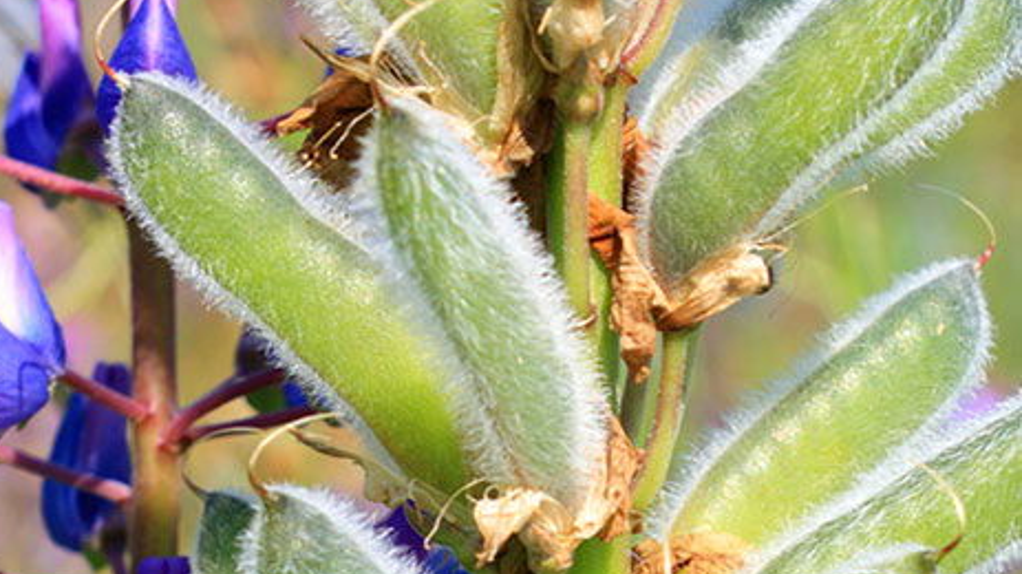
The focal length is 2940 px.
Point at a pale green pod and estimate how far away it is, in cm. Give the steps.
Position in the image: (285, 266)
Endpoints: (126, 89), (466, 477)
Apparent size = √((466 − 126)² + (477 − 89)²) = 516 px
True size ≈ 2.8 cm
Depth = focal length × true size ÷ apparent size = 2940 × 2.8 ÷ 516 = 16.0 cm
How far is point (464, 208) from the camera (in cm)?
14.6
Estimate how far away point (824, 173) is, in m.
0.158
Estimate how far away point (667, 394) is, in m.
0.160
